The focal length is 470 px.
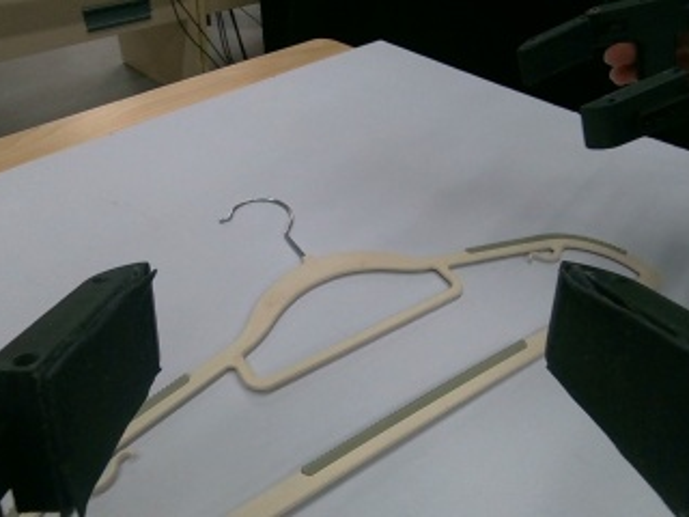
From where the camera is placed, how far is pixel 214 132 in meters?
0.42

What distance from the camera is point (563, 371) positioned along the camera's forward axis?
94mm

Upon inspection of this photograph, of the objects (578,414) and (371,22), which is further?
(371,22)

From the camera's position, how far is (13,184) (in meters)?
0.34

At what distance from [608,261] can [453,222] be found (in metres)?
0.11

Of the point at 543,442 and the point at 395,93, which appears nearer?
the point at 543,442

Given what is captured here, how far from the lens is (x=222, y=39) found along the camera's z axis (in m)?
1.74

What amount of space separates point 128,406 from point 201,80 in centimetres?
53.5

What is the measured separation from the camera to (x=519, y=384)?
26.1 cm

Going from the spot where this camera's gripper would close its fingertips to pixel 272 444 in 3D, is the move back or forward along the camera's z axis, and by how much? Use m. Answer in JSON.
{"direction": "forward", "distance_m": 0.106}

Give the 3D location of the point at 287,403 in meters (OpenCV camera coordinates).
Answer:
(-0.030, 0.074, 0.237)

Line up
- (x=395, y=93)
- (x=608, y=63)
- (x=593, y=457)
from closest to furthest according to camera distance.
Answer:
(x=593, y=457) → (x=608, y=63) → (x=395, y=93)

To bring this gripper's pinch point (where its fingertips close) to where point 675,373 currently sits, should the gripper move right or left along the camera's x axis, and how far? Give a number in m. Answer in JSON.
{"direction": "right", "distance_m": 0.048}

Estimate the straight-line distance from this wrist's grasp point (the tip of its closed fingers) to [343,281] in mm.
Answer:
191

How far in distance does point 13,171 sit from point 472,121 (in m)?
0.42

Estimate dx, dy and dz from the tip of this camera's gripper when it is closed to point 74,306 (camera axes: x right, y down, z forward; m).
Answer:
(-0.044, 0.001, -0.041)

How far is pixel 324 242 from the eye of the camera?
0.33m

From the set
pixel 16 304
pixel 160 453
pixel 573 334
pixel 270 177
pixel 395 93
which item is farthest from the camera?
pixel 395 93

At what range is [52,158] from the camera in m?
0.37

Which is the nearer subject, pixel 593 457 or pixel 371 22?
pixel 593 457

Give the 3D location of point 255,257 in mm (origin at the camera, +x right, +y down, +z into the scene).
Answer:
(-61, -1, 311)

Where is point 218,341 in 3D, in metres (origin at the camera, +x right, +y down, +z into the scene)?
(-0.071, 0.047, 0.259)

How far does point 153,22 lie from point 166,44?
255mm

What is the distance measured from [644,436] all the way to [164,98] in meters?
0.54

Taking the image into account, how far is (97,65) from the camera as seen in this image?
74.13 inches

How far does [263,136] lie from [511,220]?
0.23m

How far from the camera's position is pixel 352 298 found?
29.4 centimetres
